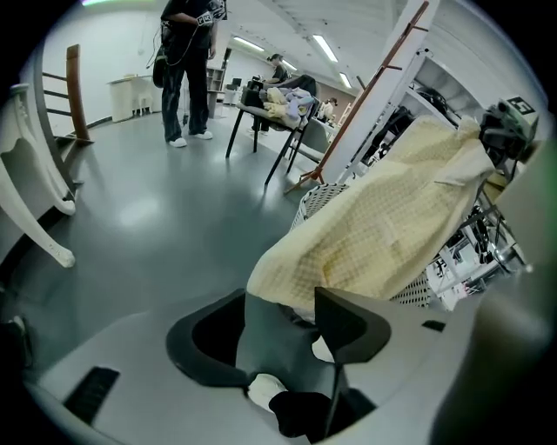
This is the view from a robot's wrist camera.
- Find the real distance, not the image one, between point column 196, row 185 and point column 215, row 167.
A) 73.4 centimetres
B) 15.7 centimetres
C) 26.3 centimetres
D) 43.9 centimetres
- C) 26.3 centimetres
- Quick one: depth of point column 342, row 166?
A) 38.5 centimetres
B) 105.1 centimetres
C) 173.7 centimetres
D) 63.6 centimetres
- B) 105.1 centimetres
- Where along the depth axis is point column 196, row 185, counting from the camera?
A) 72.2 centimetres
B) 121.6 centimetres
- A) 72.2 centimetres
